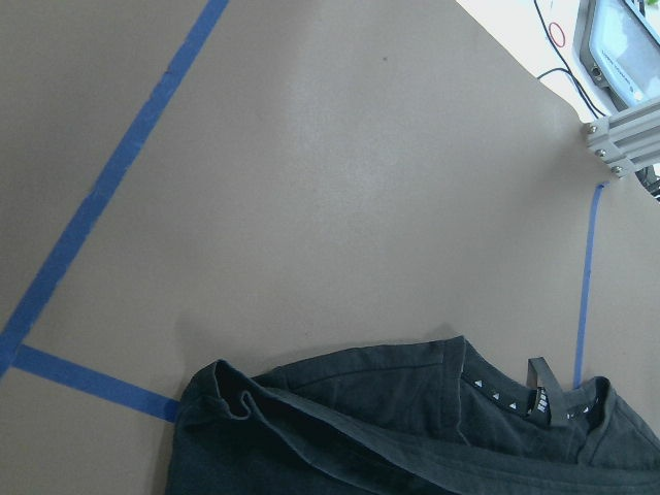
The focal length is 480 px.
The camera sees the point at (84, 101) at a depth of 24.4 cm.
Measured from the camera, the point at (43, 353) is 21.3 cm away.
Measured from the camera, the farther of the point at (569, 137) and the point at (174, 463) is the point at (569, 137).
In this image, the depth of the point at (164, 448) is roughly 23.3 cm.
